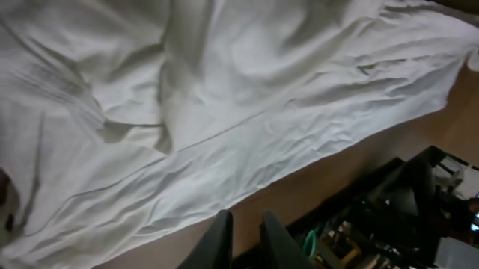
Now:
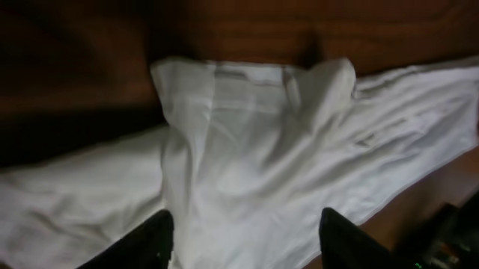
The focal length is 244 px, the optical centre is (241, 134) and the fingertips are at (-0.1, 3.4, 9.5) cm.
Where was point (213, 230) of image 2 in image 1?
[213, 108]
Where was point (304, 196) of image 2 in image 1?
[298, 110]
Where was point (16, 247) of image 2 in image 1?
out of view
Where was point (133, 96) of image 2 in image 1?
out of view
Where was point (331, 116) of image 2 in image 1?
[357, 19]
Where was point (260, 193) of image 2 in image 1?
[269, 82]
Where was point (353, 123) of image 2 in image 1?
[367, 41]
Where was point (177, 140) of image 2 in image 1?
out of view
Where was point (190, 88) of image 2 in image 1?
out of view
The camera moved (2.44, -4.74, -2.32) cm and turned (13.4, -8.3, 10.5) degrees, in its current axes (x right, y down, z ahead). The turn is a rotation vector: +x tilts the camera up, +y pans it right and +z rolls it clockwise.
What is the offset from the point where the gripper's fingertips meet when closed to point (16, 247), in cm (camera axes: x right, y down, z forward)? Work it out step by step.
In image 1: out of view, so can't triangulate
Depth by eye ≈ 11.4 cm
Right of the camera = (x - centre x) × depth / focal length = (16 - 241) × 11.4 / 244 = -10.5 cm
Down from the camera = (y - centre y) × depth / focal length = (247 - 134) × 11.4 / 244 = 5.3 cm
Offset = (right, down, depth) - fingertips = (-10.5, 5.3, 11.4) - (-0.1, 3.4, 9.5) = (-10.4, 1.9, 1.9) cm
Between the fingers? no
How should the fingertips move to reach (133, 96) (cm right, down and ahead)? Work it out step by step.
In image 1: out of view, so can't triangulate
Depth by eye ≈ 15.1 cm
Right of the camera = (x - centre x) × depth / focal length = (133 - 241) × 15.1 / 244 = -6.7 cm
Down from the camera = (y - centre y) × depth / focal length = (96 - 134) × 15.1 / 244 = -2.4 cm
Offset = (right, down, depth) - fingertips = (-6.7, -2.4, 15.1) - (-0.1, 3.4, 9.5) = (-6.6, -5.8, 5.6) cm
Between the fingers? no
